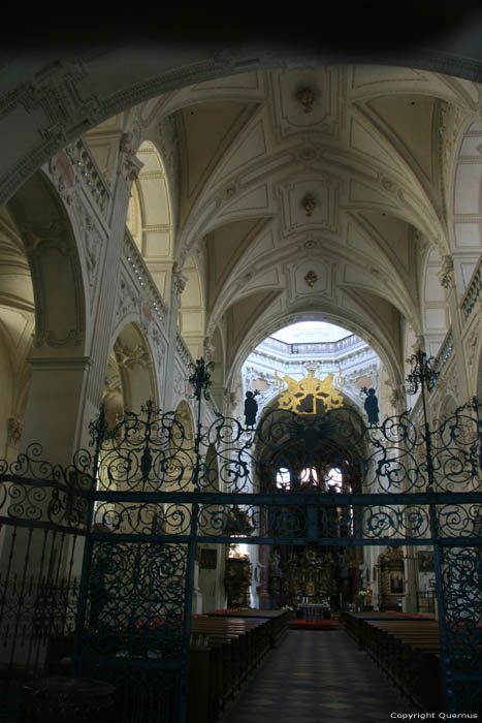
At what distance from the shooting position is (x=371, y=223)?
15875mm

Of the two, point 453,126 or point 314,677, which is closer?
point 314,677

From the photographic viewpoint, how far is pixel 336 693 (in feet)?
21.4

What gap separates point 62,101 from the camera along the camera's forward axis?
5992 millimetres

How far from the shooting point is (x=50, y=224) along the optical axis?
765cm

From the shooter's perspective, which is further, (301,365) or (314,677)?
(301,365)

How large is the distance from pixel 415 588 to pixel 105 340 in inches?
507

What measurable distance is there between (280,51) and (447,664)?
5181 millimetres

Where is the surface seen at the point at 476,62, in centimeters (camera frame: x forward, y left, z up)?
(578, -236, 300)

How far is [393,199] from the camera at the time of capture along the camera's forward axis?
44.7 ft

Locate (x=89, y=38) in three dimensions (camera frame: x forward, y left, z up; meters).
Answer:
(3.76, 0.99, 2.11)

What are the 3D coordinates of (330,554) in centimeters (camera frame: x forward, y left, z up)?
(3152, -492, -1055)

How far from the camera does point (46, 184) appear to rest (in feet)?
23.5

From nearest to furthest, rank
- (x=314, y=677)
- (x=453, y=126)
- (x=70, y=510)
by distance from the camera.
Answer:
1. (x=70, y=510)
2. (x=314, y=677)
3. (x=453, y=126)

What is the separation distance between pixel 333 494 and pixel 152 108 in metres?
7.85

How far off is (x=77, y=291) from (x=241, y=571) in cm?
1517

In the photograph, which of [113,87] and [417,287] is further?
[417,287]

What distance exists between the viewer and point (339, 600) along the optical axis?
99.8ft

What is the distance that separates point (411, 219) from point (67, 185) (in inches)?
342

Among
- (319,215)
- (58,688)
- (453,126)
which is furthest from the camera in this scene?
(319,215)

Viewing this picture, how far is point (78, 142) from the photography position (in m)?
7.99

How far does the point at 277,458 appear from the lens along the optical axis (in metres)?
5.16

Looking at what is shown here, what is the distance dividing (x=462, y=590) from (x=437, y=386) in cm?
1081
